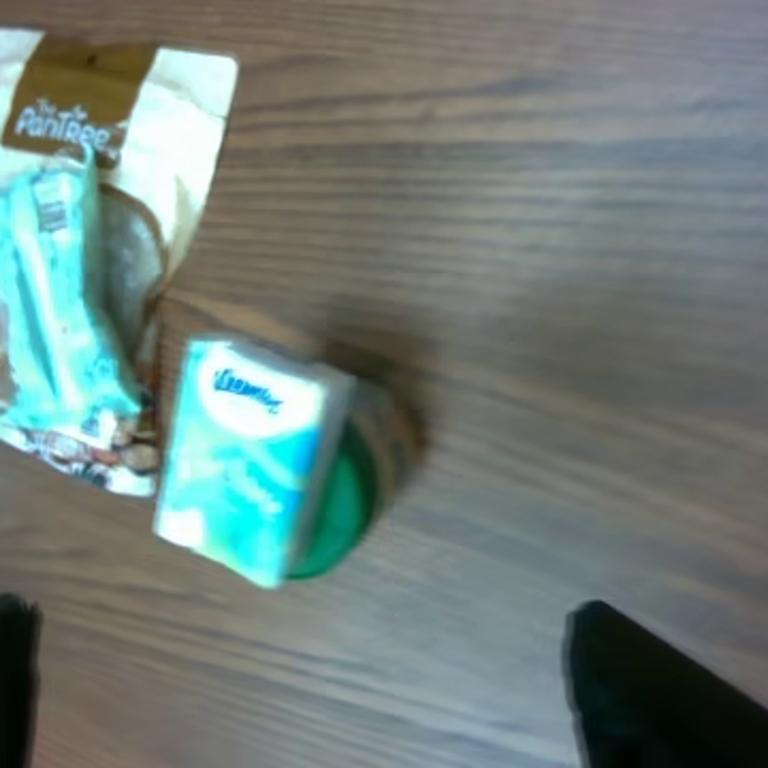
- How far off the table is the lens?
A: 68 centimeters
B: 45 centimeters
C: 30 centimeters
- C
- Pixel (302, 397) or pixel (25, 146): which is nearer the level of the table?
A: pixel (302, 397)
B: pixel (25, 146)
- B
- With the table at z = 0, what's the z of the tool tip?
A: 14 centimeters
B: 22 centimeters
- B
